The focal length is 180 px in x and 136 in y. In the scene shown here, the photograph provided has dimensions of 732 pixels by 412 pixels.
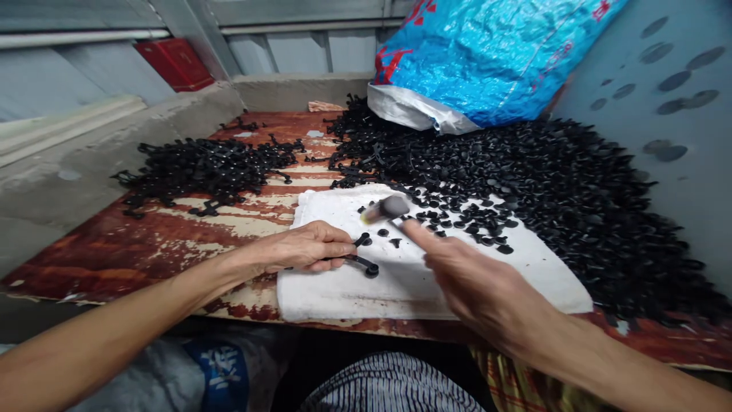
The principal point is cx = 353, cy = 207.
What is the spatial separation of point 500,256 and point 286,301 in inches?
10.96

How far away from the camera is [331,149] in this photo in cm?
47.8

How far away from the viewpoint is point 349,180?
0.367 meters

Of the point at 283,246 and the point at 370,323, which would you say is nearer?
the point at 283,246

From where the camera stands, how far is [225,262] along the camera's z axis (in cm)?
15.1

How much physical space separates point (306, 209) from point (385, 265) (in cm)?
17.1

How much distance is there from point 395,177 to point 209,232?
368mm

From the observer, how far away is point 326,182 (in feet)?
1.254

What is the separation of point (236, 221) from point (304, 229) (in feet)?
0.658

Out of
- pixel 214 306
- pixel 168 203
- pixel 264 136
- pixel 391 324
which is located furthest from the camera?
pixel 264 136

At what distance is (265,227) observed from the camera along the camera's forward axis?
0.996 feet

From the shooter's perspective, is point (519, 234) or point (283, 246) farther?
point (519, 234)

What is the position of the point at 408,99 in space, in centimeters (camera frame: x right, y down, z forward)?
(10.6, -27.6, 34.3)

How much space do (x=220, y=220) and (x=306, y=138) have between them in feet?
1.237

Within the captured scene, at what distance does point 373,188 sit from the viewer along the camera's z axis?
32.0 centimetres

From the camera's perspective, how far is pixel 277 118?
25.09 inches

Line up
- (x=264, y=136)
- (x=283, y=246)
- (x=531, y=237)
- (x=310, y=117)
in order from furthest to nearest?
(x=310, y=117) > (x=264, y=136) > (x=531, y=237) > (x=283, y=246)

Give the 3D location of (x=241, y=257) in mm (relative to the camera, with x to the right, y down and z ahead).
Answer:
(-97, 57, 154)

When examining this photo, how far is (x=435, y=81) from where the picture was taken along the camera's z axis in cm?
33.9

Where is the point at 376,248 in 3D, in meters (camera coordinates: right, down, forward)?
(0.032, 0.076, 0.248)

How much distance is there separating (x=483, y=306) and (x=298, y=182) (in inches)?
14.64

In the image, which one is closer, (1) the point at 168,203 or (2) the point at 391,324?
(2) the point at 391,324

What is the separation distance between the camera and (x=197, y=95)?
523 mm
